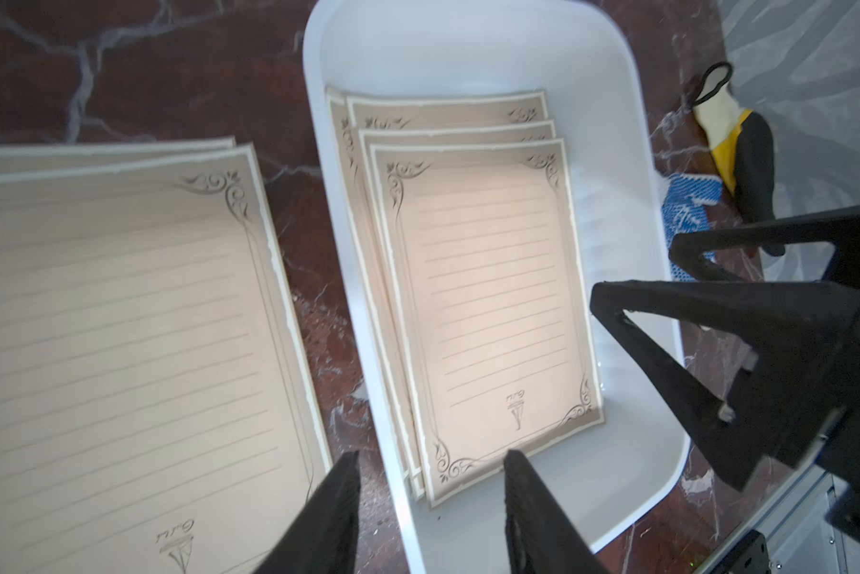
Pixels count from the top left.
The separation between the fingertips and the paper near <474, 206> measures 20.8 centimetres.
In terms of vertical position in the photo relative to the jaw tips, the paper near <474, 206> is further up.
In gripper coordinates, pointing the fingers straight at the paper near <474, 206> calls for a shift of 3.5 centimetres to the right and 2.2 centimetres up.
